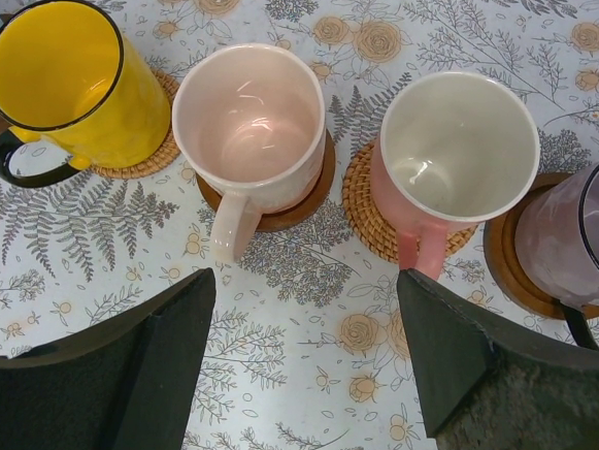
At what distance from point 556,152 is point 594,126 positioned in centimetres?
3.9

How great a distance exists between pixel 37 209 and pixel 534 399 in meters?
0.366

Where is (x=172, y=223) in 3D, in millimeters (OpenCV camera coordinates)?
(-99, -1, 318)

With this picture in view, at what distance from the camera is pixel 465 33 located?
0.335m

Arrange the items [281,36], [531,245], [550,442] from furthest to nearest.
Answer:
[281,36], [531,245], [550,442]

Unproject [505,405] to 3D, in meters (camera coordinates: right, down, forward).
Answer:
(0.036, 0.032, 0.069)

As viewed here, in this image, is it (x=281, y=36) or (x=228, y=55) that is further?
(x=281, y=36)

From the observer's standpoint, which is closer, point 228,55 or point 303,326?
point 228,55

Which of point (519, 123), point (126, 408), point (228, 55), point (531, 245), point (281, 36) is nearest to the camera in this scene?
point (126, 408)

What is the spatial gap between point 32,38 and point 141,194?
12.3 centimetres

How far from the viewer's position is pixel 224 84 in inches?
9.92

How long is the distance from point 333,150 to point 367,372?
0.168 m

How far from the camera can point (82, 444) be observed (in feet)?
0.222

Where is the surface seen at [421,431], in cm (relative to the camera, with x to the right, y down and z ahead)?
(8.6, 14.6, 28.0)

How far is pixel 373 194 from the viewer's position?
27.0 centimetres

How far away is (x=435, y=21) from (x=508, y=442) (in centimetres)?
35.1

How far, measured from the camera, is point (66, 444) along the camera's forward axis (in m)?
0.064

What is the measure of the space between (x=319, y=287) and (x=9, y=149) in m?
0.220

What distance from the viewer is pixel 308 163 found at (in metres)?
0.231

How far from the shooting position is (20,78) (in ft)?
0.865

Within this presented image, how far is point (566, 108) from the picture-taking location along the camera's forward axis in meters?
0.318

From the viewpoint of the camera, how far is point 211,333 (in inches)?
11.85

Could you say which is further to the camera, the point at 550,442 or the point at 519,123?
the point at 519,123
